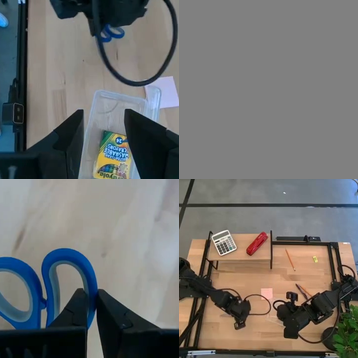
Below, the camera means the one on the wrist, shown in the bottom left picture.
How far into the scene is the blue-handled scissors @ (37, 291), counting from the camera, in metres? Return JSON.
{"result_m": 0.101}
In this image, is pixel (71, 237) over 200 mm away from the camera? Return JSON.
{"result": false}
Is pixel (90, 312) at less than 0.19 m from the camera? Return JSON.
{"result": true}
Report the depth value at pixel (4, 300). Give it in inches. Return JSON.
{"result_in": 4.3}
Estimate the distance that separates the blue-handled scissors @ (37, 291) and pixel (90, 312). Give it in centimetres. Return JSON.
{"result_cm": 3.6}
